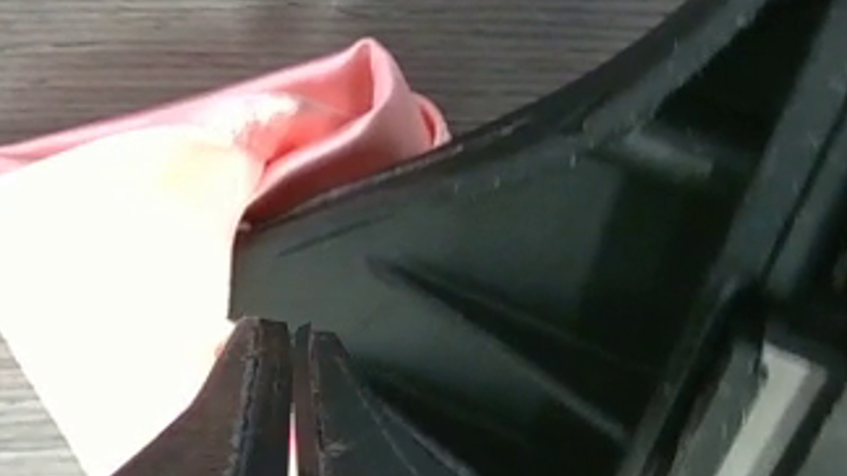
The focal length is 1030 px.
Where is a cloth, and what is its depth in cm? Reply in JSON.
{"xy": [103, 226], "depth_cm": 18.0}
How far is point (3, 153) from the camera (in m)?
0.182
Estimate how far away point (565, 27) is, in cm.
19.4
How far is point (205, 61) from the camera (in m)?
0.184
